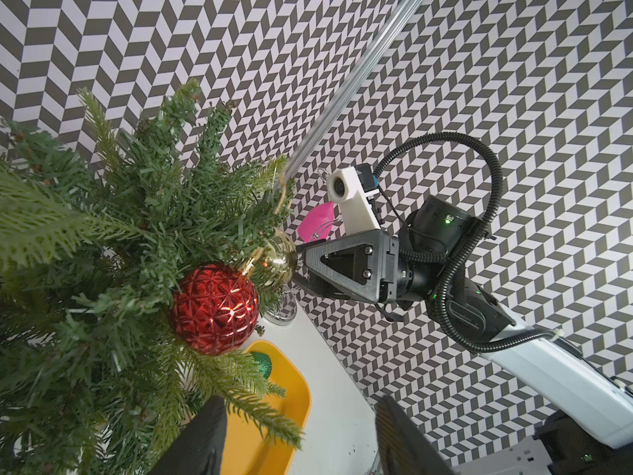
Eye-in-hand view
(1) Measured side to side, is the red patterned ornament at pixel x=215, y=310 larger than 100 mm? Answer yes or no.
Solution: no
